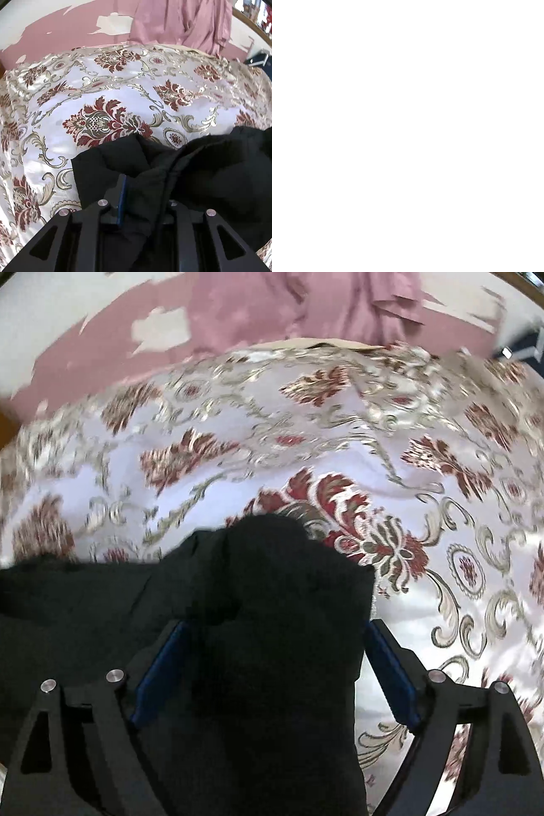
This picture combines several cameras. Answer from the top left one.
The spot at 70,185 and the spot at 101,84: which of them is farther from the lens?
The spot at 101,84.
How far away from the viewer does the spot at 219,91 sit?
0.443 m.
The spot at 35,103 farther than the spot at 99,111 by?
0.107 m.
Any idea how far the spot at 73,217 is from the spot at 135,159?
0.163 m.
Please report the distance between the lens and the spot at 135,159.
0.221 m.
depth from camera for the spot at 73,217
0.063 m.
